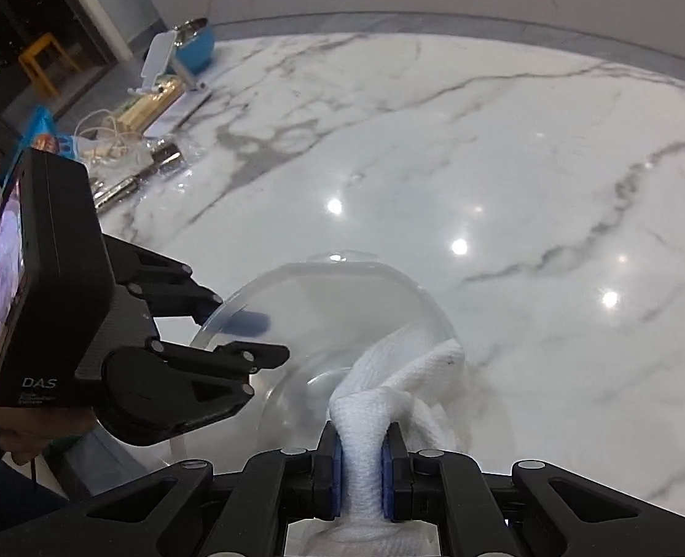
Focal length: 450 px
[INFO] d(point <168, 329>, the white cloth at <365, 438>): 31 centimeters.
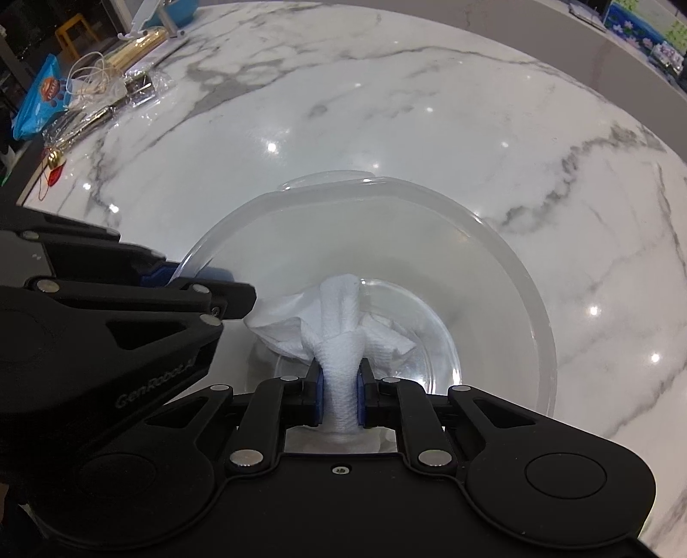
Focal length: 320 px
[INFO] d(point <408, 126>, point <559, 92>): 23 centimeters.
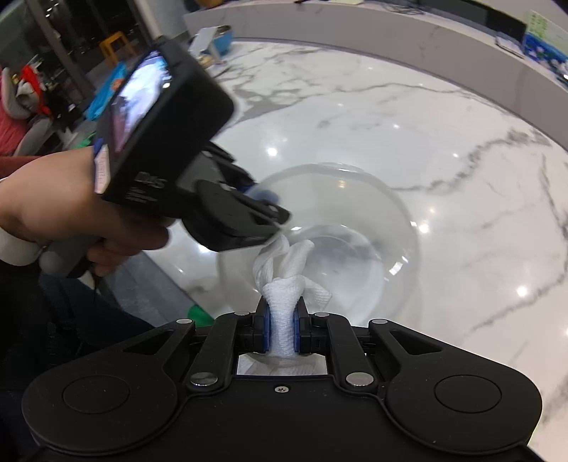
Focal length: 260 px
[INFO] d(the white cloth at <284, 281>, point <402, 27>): 156 centimeters.
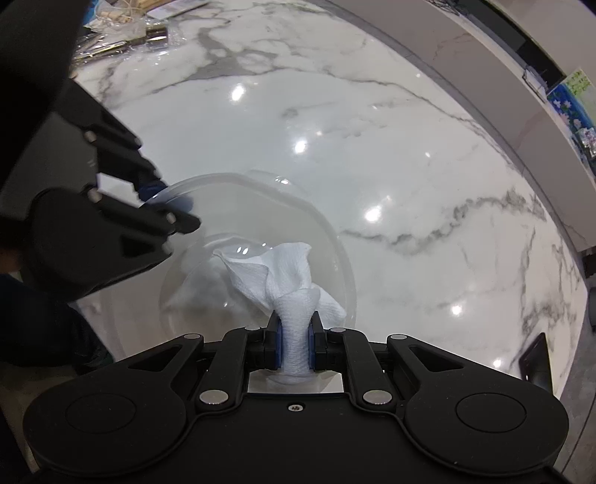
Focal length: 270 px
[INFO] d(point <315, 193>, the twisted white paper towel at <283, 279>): 15 centimeters.
